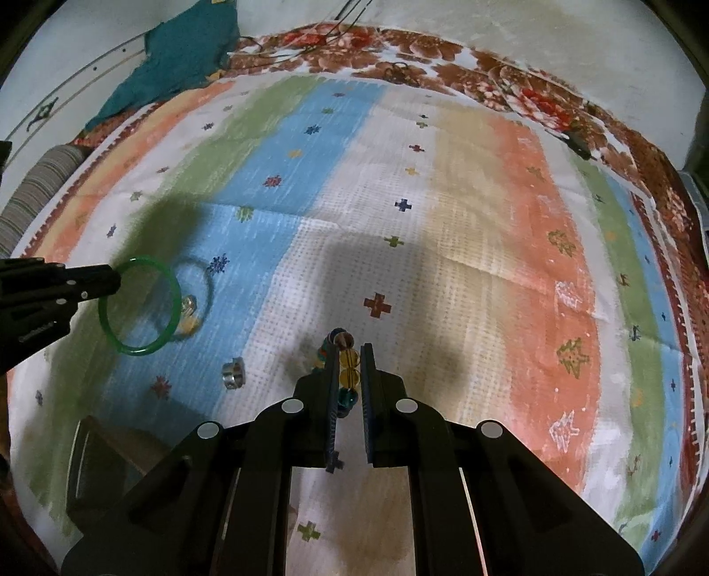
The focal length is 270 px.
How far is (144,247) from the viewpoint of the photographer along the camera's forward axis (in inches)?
8.85

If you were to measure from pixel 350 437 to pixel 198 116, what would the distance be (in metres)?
0.54

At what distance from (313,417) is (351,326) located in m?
0.12

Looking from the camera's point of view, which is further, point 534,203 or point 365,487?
point 534,203

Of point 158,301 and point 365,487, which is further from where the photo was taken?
point 158,301

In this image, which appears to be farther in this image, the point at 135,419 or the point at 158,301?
the point at 158,301

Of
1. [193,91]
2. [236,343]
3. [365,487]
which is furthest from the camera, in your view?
[193,91]

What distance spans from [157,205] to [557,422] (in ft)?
1.52

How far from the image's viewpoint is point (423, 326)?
0.639ft

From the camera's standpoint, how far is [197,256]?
223 mm

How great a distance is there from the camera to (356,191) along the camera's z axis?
0.26m

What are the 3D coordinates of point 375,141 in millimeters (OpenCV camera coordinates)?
(28, -188, 310)

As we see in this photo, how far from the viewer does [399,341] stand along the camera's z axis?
189 mm

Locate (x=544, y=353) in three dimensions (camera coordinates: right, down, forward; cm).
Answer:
(16.2, 5.4, 18.6)

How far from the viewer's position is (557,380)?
0.573ft

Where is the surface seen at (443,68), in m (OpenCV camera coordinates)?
(0.216, -0.531, 0.465)

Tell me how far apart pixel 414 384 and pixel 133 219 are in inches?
13.83

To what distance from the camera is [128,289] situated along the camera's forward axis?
7.94 inches

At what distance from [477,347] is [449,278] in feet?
0.20

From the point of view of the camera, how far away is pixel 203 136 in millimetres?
327

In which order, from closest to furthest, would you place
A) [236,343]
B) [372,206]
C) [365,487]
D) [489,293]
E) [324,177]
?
[365,487], [236,343], [489,293], [372,206], [324,177]

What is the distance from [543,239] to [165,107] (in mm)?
763

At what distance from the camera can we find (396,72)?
18.02 inches
